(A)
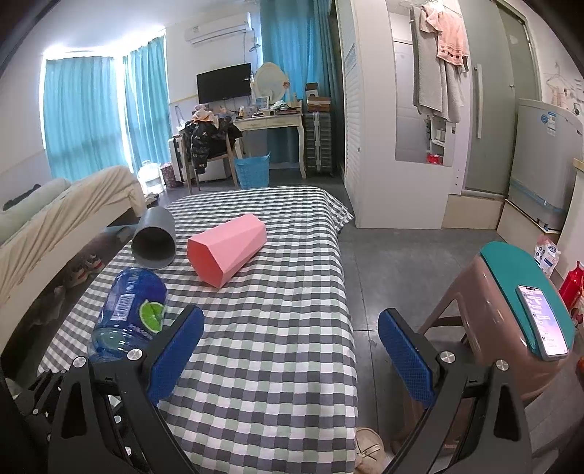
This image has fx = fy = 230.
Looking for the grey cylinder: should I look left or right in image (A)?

left

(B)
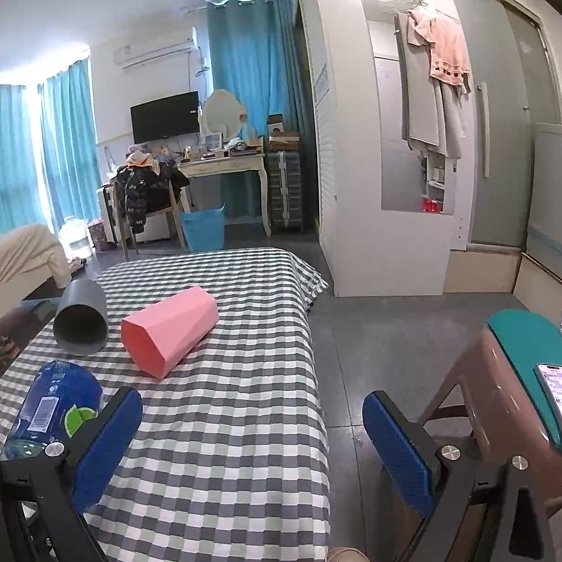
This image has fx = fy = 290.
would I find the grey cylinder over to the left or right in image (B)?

left

